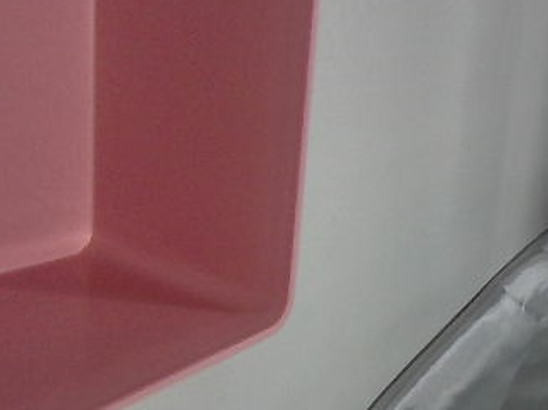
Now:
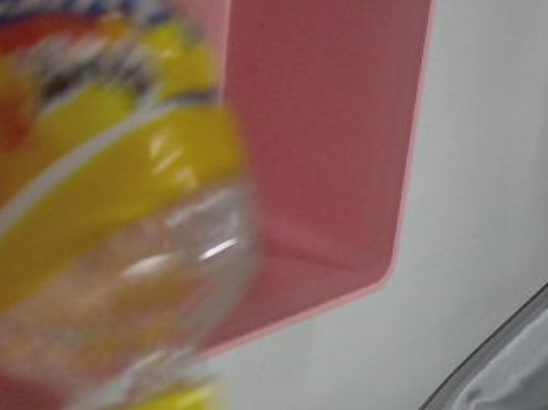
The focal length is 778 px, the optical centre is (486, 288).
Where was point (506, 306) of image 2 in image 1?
[435, 320]
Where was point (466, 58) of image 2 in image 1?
[374, 71]
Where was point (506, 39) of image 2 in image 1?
[418, 50]
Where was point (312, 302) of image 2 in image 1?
[196, 357]
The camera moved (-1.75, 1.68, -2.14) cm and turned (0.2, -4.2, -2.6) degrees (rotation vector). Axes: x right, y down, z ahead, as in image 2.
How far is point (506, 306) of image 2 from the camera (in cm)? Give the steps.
In image 1: (435, 320)
Lens distortion: small
Without the rotation = (435, 320) rotated by (-0.2, 4.2, 2.6) degrees = (491, 322)
Parallax in y = 322 - 306 = 16 px
Pixels from centre = 322 - 288 = 34 px
Depth = (focal length · move down - pixels from centre · move ahead) / parallax = (778 · 1.68 - 34 · (-2.14)) / 16 = (1307.04 - (-72.76)) / 16 = 1379.8 / 16 = 86.2 cm
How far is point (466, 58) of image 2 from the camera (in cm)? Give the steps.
In image 1: (374, 71)
Lens distortion: small
Without the rotation = (374, 71) rotated by (-0.2, 4.2, 2.6) degrees = (442, 72)
Parallax in x = 442 - 466 = -24 px
Pixels from centre = 442 - 486 = -44 px
Depth = (focal length · move right - pixels from centre · move ahead) / parallax = (778 · (-1.75) - (-44) · (-2.14)) / (-24) = (-1361.5 - 94.16) / (-24) = -1455.66 / (-24) = 60.7 cm
